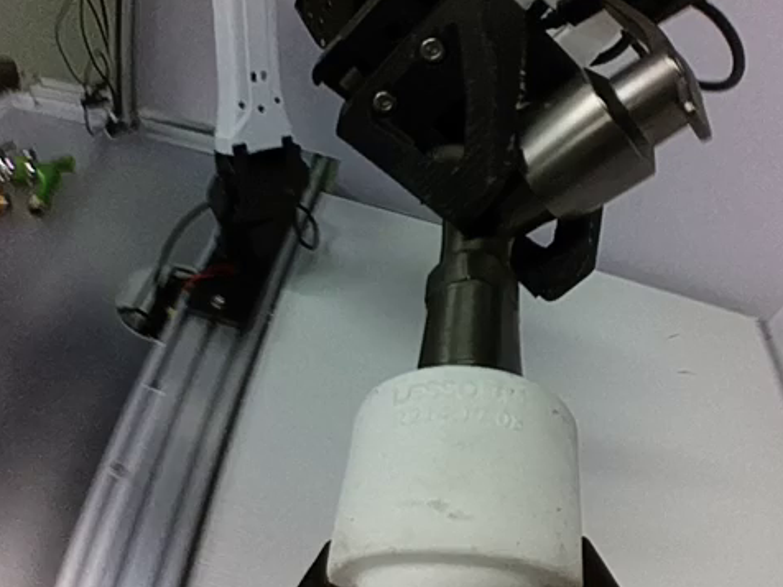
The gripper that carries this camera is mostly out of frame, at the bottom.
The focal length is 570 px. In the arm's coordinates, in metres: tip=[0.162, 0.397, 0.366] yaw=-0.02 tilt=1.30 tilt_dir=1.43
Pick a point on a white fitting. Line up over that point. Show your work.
White fitting: at (463, 489)
Spot straight below the gripper: (470, 559)
Offset right in the image ≈ -0.016 m
Offset up in the image ≈ -0.002 m
Image right, in the arm's axes = (cos(yaw), sin(yaw)) = (cos(-0.02), sin(-0.02)) = (1.000, -0.020)
Image up, in the arm's axes = (-sin(yaw), cos(yaw)) = (0.020, 1.000)
Move = offset right * image right + offset up * image up = -0.016 * (1.000, -0.020) + (-0.002) * (0.020, 1.000) = (-0.016, -0.002) m
Goal = tip + move = (0.162, 0.397) + (-0.016, -0.002) = (0.146, 0.395) m
Length of the move = sqrt((-0.016)^2 + (-0.002)^2) = 0.016 m
Already lined up (within 0.02 m)? 0.016 < 0.02, so yes
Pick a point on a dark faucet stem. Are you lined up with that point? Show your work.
Dark faucet stem: at (471, 311)
Spot straight below the gripper: (470, 559)
Offset right in the image ≈ -0.011 m
Offset up in the image ≈ 0.036 m
Image right, in the arm's axes = (cos(yaw), sin(yaw)) = (cos(-0.02), sin(-0.02)) = (1.000, -0.020)
Image up, in the arm's axes = (-sin(yaw), cos(yaw)) = (0.020, 1.000)
Move = offset right * image right + offset up * image up = -0.011 * (1.000, -0.020) + 0.036 * (0.020, 1.000) = (-0.010, 0.036) m
Goal = tip + move = (0.162, 0.397) + (-0.010, 0.036) = (0.152, 0.433) m
Length of the move = sqrt((-0.010)^2 + 0.036^2) = 0.037 m
Lined up (within 0.02 m)? 0.037 >= 0.02, so no
